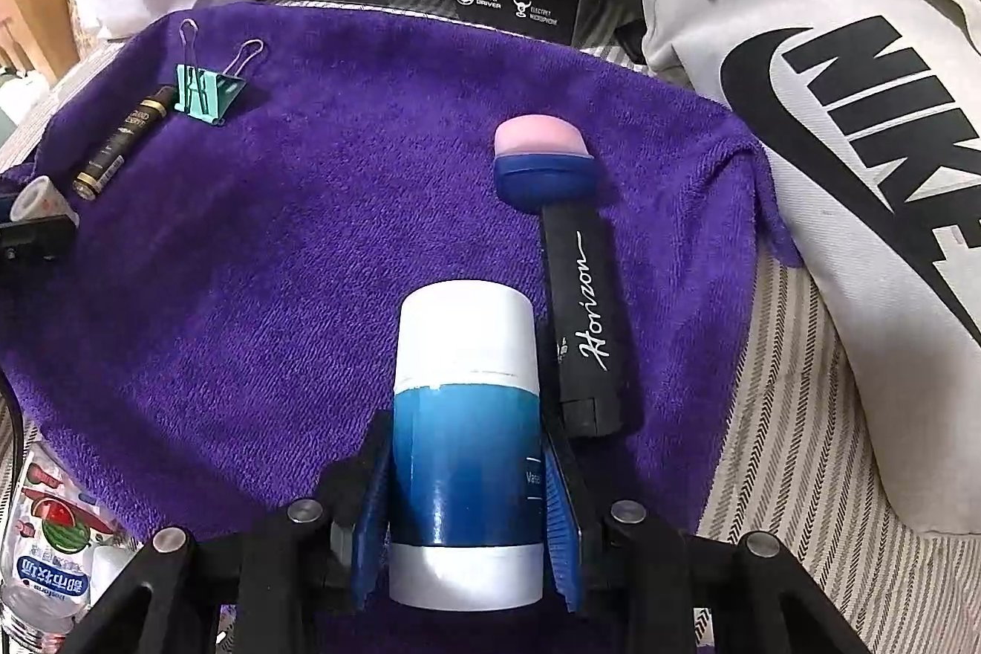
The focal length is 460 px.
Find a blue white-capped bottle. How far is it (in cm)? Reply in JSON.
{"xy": [467, 469], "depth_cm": 8.8}
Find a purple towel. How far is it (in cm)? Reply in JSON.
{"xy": [207, 348], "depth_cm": 13.8}
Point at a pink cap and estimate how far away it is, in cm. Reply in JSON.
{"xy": [529, 133], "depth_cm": 15.5}
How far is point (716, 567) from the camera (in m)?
0.07
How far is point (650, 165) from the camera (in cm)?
15.9
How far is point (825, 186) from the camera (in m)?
0.11
